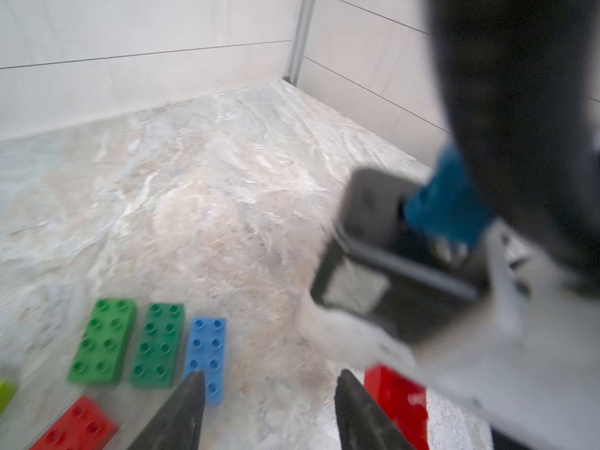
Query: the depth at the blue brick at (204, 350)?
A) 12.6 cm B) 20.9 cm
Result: B) 20.9 cm
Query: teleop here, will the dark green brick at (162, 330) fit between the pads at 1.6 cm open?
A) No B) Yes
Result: A) No
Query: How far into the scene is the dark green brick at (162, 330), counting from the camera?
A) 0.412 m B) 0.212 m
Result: B) 0.212 m
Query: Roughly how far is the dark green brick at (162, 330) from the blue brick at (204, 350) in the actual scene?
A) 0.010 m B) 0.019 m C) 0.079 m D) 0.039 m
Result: D) 0.039 m
